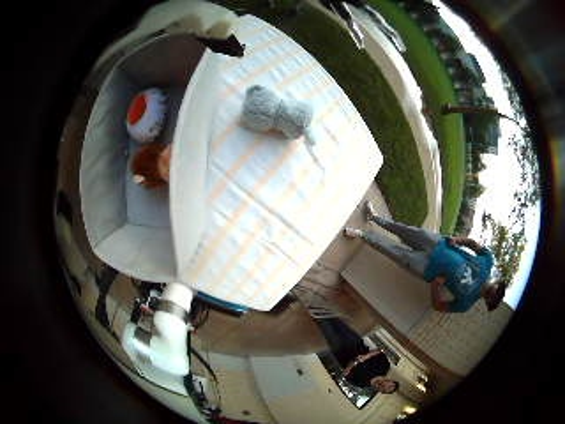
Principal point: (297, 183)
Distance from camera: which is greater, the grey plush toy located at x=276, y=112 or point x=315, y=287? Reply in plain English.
Point x=315, y=287.
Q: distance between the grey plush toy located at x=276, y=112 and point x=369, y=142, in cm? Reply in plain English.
Looks like 34 cm.
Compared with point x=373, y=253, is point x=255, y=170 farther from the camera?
no
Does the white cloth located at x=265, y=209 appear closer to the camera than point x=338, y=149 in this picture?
yes
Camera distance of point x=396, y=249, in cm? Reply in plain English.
It's roughly 98 cm from the lens.
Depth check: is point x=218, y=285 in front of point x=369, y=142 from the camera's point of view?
yes
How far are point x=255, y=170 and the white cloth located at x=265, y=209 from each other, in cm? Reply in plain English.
It comes to 9 cm.
